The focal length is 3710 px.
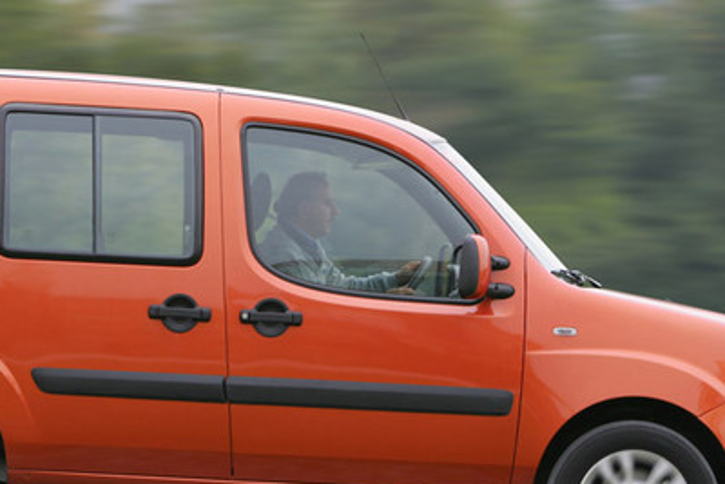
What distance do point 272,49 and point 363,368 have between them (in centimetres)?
3503

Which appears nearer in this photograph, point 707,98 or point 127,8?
point 127,8

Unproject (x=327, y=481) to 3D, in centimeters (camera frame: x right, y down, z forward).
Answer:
(-15, 100, 1547)

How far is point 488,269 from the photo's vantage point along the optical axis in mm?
15442

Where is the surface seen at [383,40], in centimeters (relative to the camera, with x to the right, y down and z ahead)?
(30, -292, 5390)

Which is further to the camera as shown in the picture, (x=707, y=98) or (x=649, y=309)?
(x=707, y=98)

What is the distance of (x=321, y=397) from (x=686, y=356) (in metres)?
1.57

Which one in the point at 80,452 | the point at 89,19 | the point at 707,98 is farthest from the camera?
the point at 707,98

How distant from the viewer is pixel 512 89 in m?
53.5

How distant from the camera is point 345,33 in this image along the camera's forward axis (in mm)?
51439

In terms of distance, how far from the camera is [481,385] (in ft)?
50.8

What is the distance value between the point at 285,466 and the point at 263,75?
32258 millimetres

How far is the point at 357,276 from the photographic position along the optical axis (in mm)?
15674

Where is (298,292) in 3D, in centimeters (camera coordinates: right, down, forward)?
(-27, 21, 1548)

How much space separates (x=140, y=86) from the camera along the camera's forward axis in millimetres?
15902

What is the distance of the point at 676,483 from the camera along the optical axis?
15.7 m

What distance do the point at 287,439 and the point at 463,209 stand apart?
4.39 feet

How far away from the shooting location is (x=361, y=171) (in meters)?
16.0

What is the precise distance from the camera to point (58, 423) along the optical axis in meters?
15.5

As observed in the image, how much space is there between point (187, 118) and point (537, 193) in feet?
121

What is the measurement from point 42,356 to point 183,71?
29224 mm

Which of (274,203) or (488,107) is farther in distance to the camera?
(488,107)

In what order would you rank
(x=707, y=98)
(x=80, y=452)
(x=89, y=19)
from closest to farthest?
(x=80, y=452), (x=89, y=19), (x=707, y=98)
